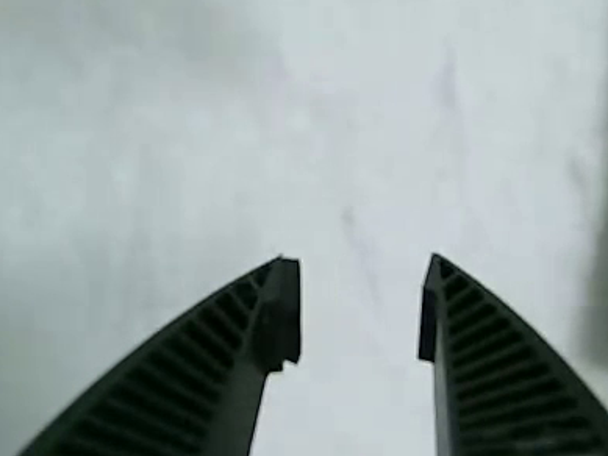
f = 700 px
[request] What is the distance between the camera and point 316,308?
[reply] ~19.2cm.
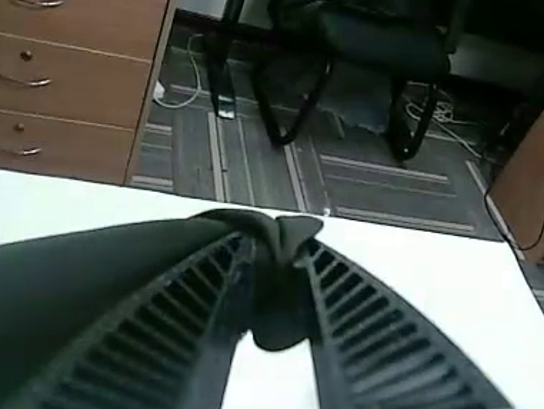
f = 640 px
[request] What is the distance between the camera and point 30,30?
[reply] ~133.3cm.
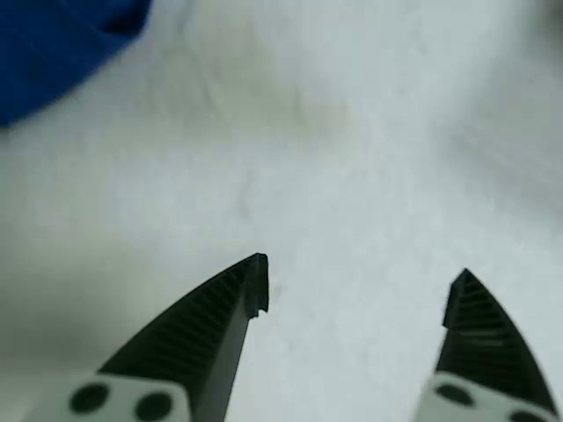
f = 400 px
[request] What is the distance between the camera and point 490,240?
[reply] ~18.8cm.
